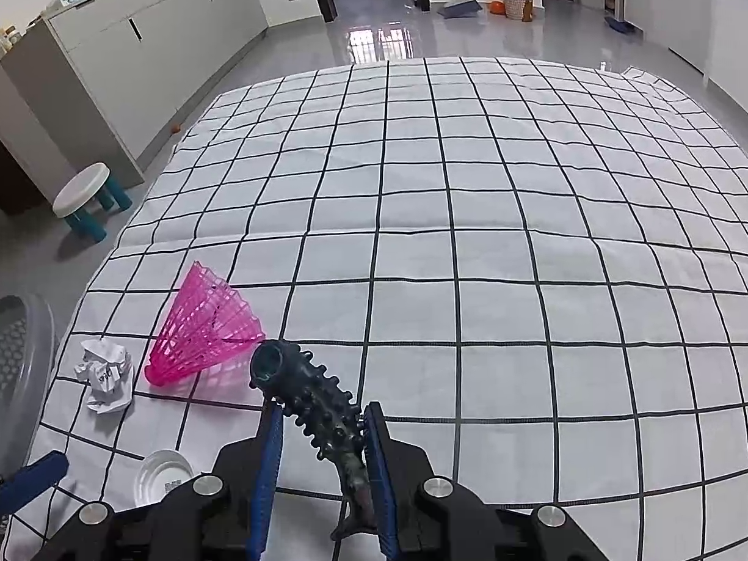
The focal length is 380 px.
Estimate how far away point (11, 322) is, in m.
0.330
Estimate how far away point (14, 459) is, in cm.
19.4
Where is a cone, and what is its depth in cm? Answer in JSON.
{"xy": [204, 335], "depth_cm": 20.3}
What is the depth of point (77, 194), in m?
1.047
